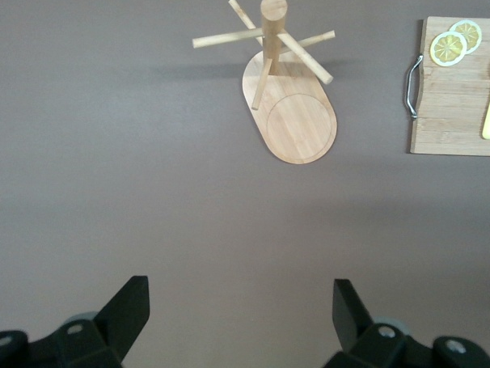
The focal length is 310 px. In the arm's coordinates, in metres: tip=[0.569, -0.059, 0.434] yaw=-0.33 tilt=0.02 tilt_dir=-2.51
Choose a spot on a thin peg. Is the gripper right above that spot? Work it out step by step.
Thin peg: pixel (223, 38)
Spot straight below the gripper: (258, 185)
Offset right in the picture ≈ -0.028 m
Offset up in the picture ≈ 0.192 m
Picture right, in the arm's axes = (cos(yaw), sin(yaw)) = (cos(-0.33), sin(-0.33)) = (0.946, -0.324)
Picture up, in the arm's axes = (-sin(yaw), cos(yaw)) = (0.324, 0.946)
Move = offset right × picture right + offset up × picture up = -0.028 × (0.946, -0.324) + 0.192 × (0.324, 0.946) = (0.036, 0.191) m
New position = tip + move = (0.569, -0.059) + (0.036, 0.191) = (0.605, 0.132) m
Distance to move = √(0.036² + 0.191²) = 0.194 m
Lined up (within 0.02 m)? 0.194 ≥ 0.02, so no
